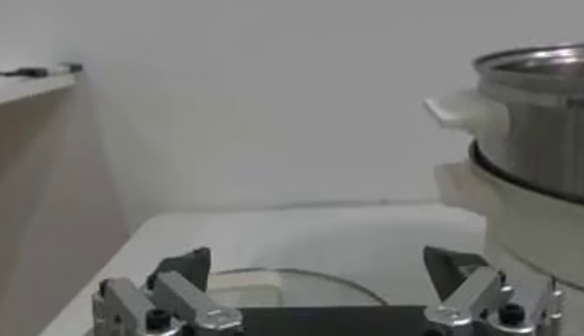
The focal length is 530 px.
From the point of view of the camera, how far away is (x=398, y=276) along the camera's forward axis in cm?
55.6

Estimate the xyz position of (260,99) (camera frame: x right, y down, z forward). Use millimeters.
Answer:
(-44, -94, 728)

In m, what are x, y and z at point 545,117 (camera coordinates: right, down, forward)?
(0.148, -0.030, 0.309)

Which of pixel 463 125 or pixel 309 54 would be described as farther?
pixel 309 54

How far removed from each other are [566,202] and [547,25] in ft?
1.49

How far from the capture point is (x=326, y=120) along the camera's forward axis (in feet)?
2.39

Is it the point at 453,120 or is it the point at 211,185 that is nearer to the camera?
the point at 453,120

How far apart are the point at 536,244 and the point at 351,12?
0.44m

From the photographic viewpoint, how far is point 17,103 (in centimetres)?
75.3

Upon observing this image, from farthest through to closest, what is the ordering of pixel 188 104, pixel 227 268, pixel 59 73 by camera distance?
pixel 188 104
pixel 59 73
pixel 227 268

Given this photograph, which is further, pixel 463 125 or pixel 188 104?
pixel 188 104

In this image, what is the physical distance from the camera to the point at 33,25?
0.73 metres

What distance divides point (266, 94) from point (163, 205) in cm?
22.3

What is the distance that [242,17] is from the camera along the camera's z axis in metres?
0.70

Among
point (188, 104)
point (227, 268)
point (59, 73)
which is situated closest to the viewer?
point (227, 268)

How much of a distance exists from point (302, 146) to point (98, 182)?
0.30 m

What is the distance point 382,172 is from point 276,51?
0.22 metres

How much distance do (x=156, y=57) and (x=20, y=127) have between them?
0.23 metres

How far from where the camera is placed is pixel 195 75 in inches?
28.61

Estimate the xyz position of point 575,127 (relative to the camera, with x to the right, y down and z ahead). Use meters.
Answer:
(0.157, -0.023, 0.293)

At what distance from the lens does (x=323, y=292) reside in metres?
0.52

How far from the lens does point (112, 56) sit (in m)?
0.73

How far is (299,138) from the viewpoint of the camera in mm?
738
